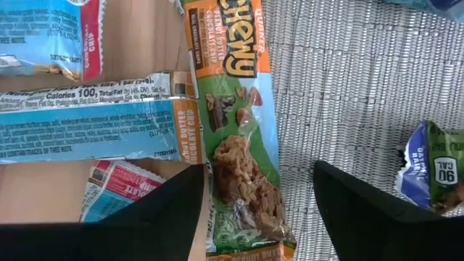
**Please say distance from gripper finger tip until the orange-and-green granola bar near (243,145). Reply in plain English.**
The distance from the fingertips to the orange-and-green granola bar near (243,145) is 1.0 inches.

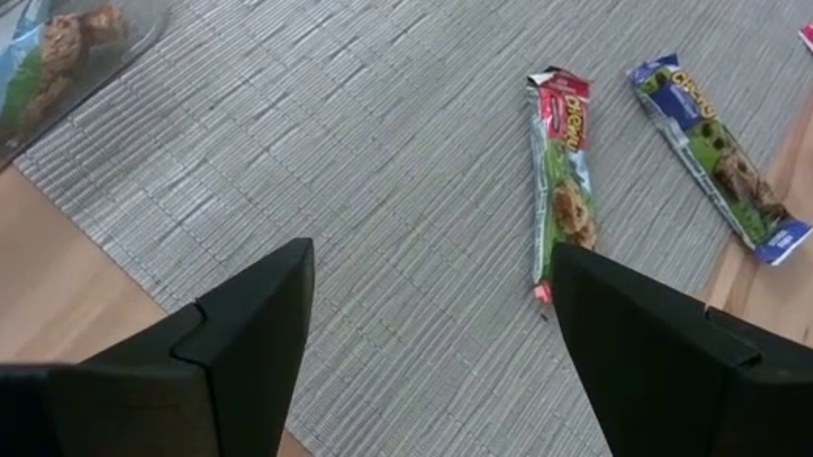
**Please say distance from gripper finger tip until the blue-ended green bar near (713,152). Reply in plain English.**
The distance from the fingertips to the blue-ended green bar near (713,152) is 11.2 inches.

